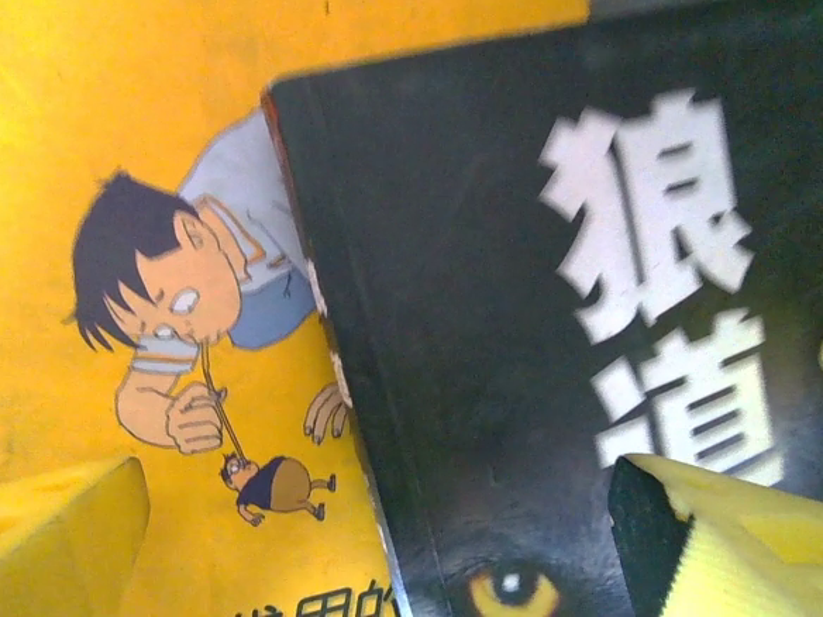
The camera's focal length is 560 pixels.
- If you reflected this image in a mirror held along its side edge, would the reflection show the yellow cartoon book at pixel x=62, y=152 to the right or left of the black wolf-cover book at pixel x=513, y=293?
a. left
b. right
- b
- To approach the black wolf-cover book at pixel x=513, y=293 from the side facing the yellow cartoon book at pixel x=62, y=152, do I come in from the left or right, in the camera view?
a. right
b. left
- b
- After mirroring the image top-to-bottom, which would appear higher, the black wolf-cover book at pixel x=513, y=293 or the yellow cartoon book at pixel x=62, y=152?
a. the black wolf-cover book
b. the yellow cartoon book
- a
